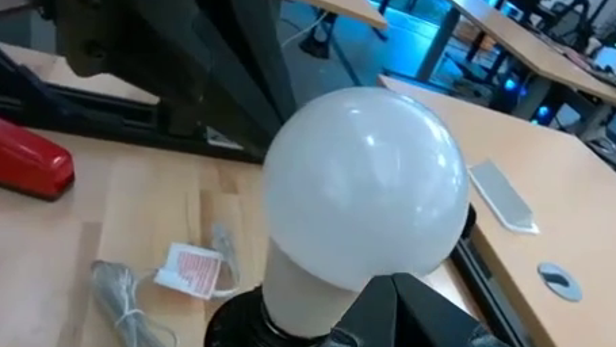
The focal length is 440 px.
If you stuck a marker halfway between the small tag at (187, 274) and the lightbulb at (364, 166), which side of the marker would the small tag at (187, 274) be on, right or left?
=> left
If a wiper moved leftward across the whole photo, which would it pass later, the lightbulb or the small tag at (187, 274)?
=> the small tag
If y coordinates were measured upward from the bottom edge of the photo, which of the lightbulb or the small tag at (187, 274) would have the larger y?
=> the lightbulb
